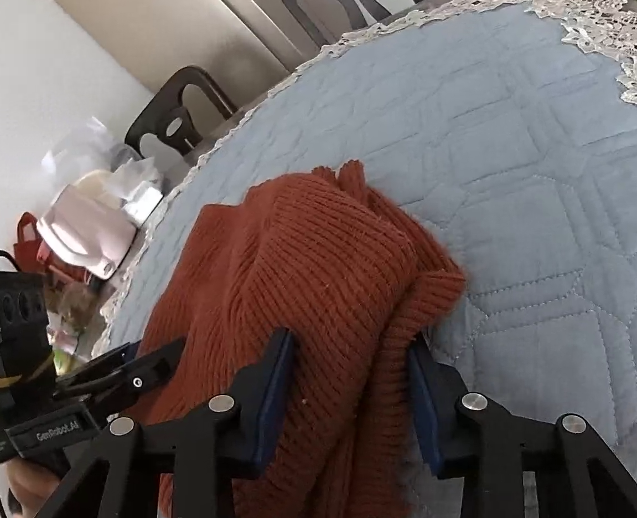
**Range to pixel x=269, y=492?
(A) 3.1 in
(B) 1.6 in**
A

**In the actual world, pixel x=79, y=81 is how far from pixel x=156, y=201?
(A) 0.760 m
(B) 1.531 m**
A

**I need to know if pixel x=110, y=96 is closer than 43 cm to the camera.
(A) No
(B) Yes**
A

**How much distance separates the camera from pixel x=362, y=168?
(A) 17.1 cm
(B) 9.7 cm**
A

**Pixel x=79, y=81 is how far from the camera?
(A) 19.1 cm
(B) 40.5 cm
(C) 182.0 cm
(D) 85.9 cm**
D

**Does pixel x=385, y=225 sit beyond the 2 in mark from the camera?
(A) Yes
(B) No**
A

